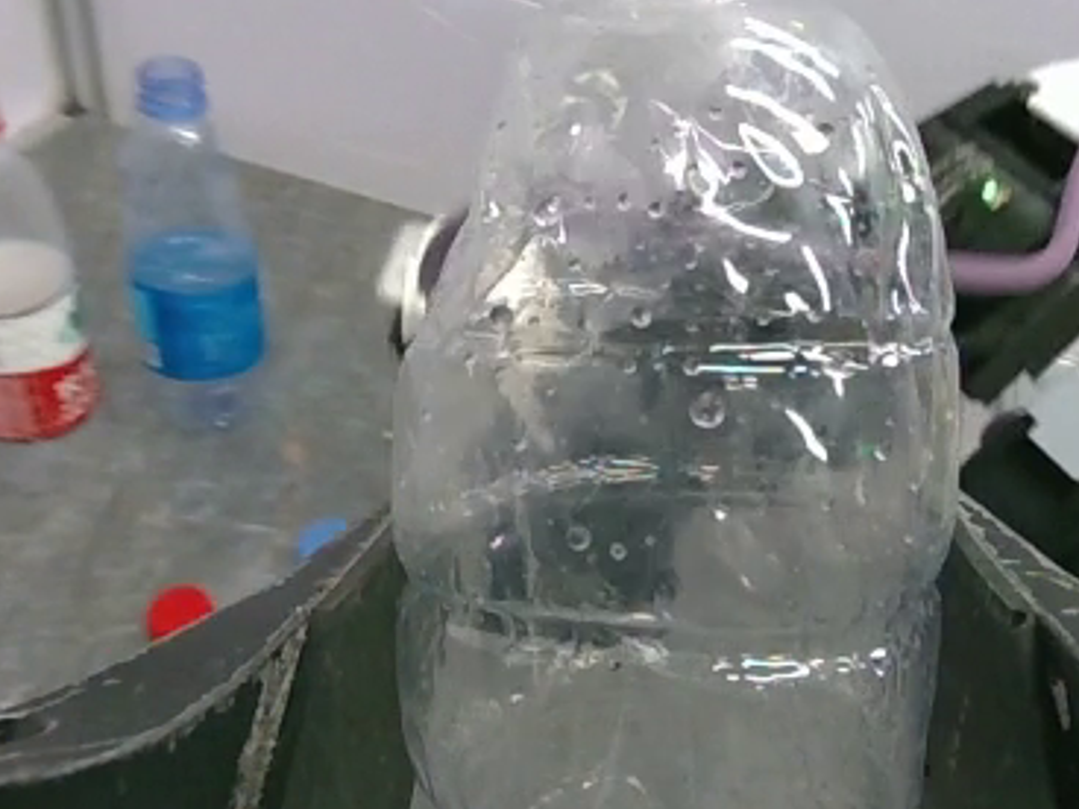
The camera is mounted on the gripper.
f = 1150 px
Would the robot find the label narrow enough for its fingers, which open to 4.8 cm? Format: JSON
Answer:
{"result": false}
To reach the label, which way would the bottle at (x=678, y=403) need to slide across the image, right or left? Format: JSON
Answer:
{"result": "left"}
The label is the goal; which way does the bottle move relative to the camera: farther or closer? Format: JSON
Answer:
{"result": "farther"}
